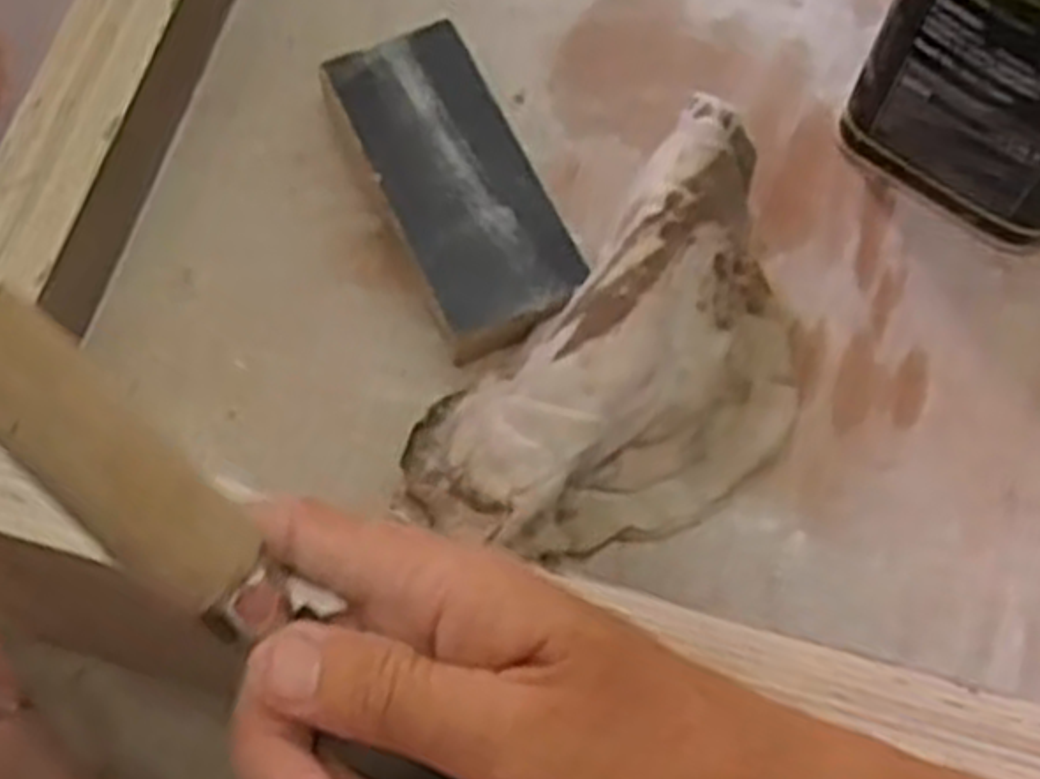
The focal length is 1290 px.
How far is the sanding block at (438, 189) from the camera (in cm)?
46.0
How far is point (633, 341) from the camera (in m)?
0.379
